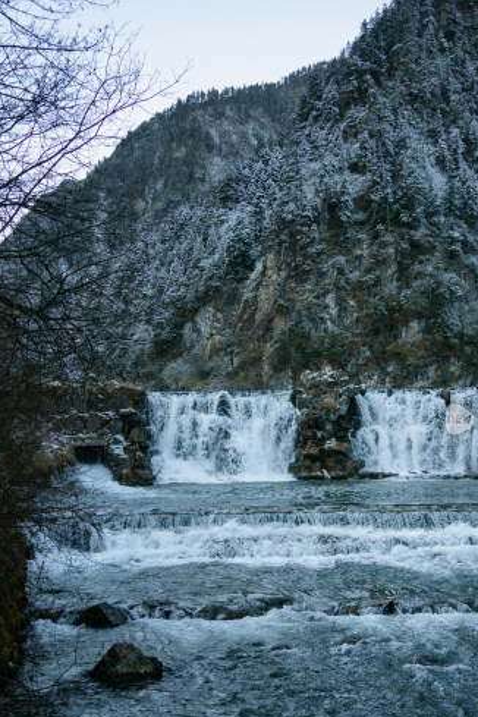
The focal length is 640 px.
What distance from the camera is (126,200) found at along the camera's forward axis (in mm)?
4961

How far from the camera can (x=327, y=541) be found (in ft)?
43.0

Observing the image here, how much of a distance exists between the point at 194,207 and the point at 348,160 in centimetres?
2626

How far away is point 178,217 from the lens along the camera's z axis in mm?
79380

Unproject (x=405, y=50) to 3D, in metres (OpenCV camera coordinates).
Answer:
(16.88, -30.77, 66.75)

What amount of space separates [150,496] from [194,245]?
165 ft

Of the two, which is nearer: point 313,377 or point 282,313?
point 313,377

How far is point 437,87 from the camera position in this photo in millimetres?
64363

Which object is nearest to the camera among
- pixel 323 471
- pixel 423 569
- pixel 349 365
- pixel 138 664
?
pixel 138 664

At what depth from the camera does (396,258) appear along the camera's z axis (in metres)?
49.4

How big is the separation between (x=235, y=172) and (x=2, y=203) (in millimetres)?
72453

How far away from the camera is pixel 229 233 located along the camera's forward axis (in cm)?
6286

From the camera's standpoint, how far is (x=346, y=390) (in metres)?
28.5

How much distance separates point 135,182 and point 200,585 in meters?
7.49

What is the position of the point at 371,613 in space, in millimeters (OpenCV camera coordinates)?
(1931, 3716, 8942)

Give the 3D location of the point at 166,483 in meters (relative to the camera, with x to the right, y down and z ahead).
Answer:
(-2.97, 5.18, 26.45)

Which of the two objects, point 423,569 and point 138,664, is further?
point 423,569

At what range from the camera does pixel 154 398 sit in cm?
3033

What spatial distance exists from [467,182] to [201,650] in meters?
54.0

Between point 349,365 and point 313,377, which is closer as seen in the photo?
point 313,377

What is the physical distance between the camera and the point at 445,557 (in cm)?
1212

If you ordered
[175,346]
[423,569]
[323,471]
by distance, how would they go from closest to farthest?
[423,569], [323,471], [175,346]

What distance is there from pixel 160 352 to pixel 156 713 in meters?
55.7
